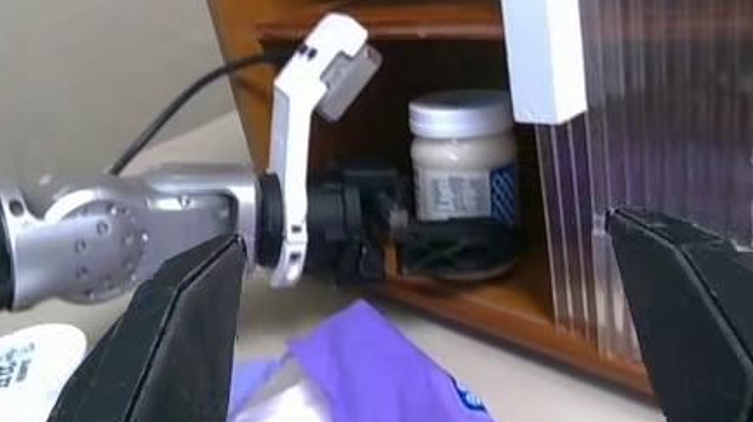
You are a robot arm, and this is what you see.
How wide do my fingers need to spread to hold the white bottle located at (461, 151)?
2.0 in
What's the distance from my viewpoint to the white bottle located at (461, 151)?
12.8 in
